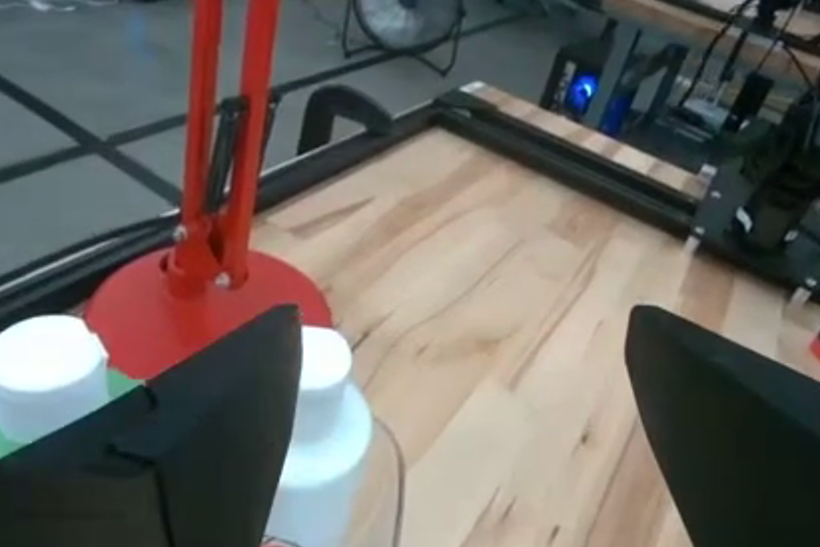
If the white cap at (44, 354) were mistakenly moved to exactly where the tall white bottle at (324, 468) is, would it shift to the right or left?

right

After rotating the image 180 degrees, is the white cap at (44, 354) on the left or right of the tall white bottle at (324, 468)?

right

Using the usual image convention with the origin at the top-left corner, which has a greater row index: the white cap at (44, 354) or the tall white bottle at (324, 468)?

the tall white bottle

